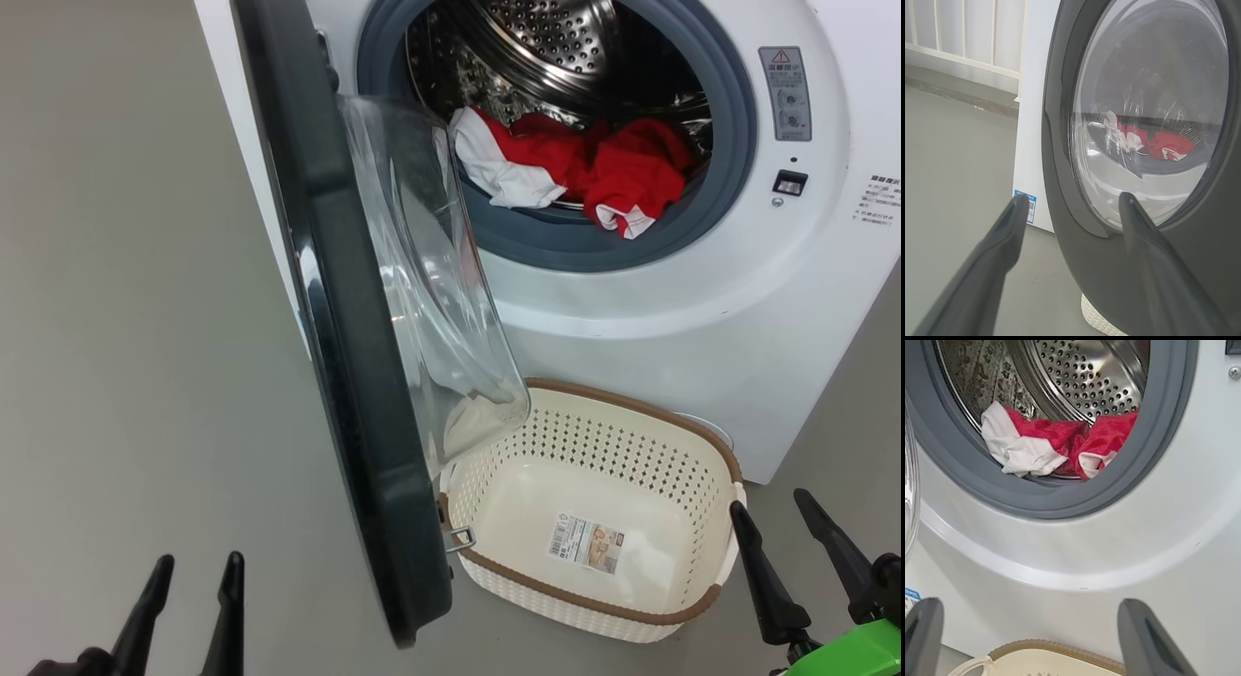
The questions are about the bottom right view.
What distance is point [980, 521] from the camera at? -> 0.536 meters
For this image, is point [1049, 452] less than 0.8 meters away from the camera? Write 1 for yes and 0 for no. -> 1
